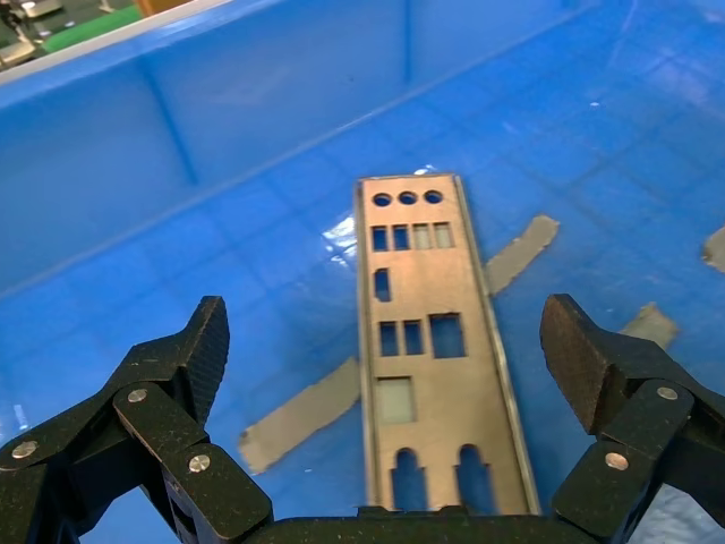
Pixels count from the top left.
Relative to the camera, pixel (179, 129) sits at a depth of 20.1 cm.
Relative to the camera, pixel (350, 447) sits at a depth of 16.2 cm.
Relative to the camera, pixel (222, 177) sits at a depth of 23.0 cm.
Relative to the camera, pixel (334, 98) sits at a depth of 23.8 cm.
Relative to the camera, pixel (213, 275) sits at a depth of 20.6 cm.
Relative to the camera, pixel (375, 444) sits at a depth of 16.0 cm.
